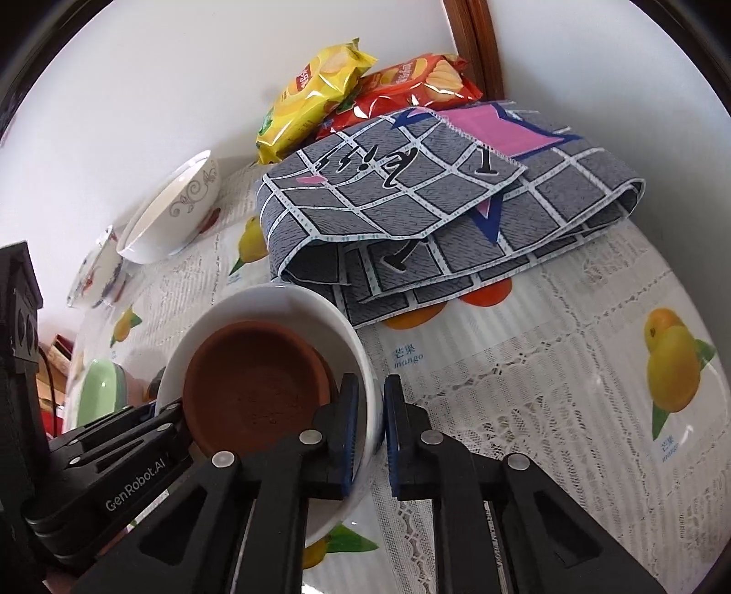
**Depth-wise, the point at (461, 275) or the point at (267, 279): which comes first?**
the point at (461, 275)

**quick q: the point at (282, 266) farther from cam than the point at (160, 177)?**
no

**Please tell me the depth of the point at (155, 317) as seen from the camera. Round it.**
roughly 10in

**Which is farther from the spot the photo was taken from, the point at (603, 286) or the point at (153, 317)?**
the point at (153, 317)

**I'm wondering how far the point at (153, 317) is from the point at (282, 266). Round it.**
roughly 10in

